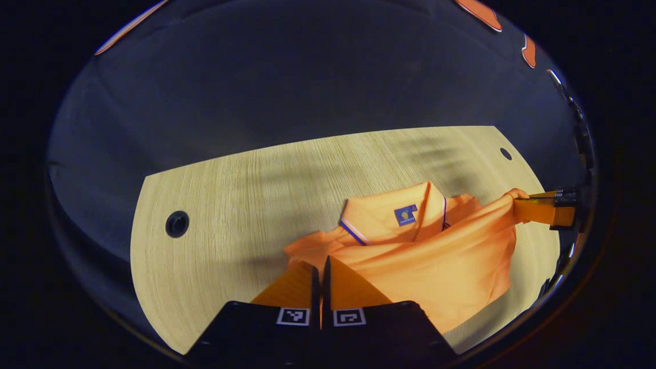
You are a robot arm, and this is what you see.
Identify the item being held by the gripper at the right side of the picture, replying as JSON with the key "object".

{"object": "orange shirt"}

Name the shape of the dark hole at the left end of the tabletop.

Round

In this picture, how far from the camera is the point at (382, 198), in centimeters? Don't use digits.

twenty-eight centimetres

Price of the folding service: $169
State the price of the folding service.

The folding service costs $169.

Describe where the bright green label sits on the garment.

The label isn't bright green; it is dark blue and sits inside the garment's neck.

